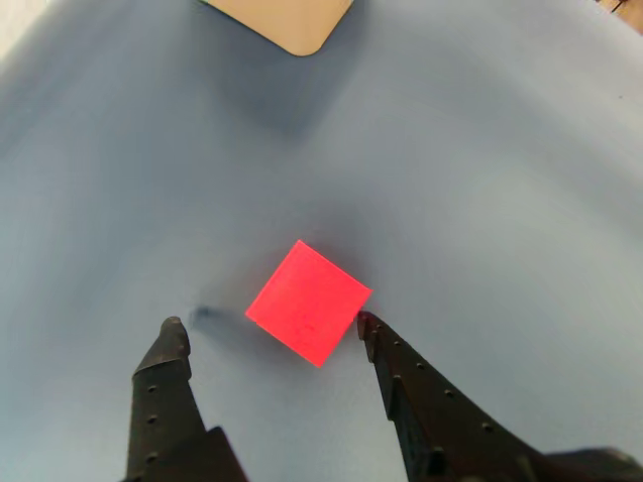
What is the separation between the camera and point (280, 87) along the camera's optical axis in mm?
127

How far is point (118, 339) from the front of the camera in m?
0.127

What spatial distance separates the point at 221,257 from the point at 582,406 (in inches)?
8.88

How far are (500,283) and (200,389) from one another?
0.568 ft

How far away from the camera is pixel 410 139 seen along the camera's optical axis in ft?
0.437

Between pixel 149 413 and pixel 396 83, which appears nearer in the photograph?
pixel 149 413

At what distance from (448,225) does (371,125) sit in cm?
6.7

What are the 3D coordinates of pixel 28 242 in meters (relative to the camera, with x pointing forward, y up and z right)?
(0.121, -0.001, -0.151)

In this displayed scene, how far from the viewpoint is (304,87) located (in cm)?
12.8

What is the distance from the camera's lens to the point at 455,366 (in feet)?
0.460

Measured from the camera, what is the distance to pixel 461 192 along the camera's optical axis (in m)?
0.136

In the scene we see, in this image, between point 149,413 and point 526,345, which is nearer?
point 149,413

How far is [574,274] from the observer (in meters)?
0.143

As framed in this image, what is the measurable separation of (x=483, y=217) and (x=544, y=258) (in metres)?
0.043

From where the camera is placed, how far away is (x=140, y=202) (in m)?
0.124

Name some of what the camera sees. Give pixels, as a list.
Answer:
- red cube [308, 302]

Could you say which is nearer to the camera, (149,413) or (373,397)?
(149,413)

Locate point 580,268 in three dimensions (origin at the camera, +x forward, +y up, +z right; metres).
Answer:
(0.143, -0.016, 0.146)
